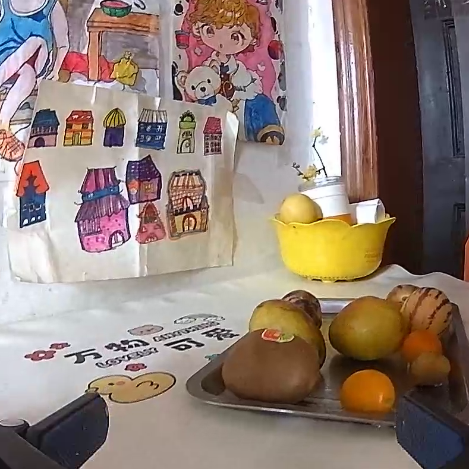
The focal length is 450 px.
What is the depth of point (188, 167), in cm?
65.1
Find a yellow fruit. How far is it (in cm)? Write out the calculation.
Location: (298, 209)
Opposite edges: (279, 207), (320, 208)
Size in pixels = √((320 − 279)² + (208 − 207)²) = 41 px
Real size ≈ 6.3 cm
Depth = focal length × real size ÷ size in pixels = 450 × 6.3 ÷ 41 = 69.1 cm
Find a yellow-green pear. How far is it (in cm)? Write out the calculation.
Location: (367, 328)
Opposite edges: (333, 319), (403, 339)
Size in pixels = √((403 − 333)² + (339 − 319)²) = 73 px
Real size ≈ 6.3 cm
Depth = focal length × real size ÷ size in pixels = 450 × 6.3 ÷ 73 = 38.8 cm
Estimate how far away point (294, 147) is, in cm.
81.4
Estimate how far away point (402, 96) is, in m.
0.833
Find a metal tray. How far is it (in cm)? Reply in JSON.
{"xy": [208, 386], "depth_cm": 31.4}
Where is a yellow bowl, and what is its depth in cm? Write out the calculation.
Location: (330, 249)
Opposite edges: (279, 249), (384, 249)
Size in pixels = 384 − 279 = 105 px
Real size ≈ 17.0 cm
Depth = focal length × real size ÷ size in pixels = 450 × 17.0 ÷ 105 = 72.9 cm
